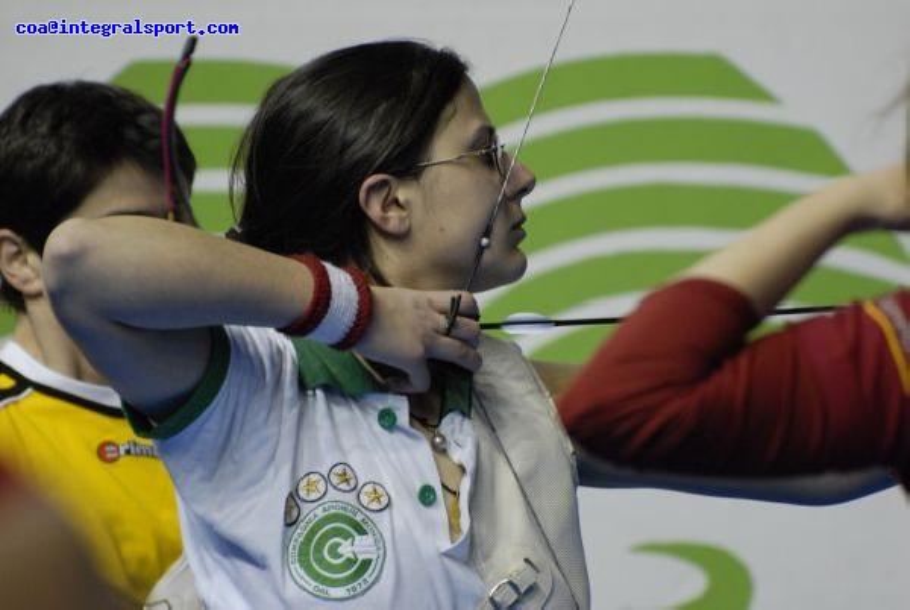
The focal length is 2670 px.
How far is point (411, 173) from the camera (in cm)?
269.4
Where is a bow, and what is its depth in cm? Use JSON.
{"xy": [170, 137], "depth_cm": 270.2}
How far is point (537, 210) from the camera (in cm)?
357.0
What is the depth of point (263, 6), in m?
3.607
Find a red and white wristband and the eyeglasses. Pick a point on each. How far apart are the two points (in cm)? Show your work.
Red and white wristband: at (334, 305), depth ≈ 248.2 cm
Eyeglasses: at (484, 154), depth ≈ 270.5 cm
Gap across the image ≈ 20.9 cm
Depth gap = 270.5 − 248.2 = 22.3 cm
Distance = √(gap across the image² + depth gap²) = √(20.9² + 22.3²) = 30.6 cm
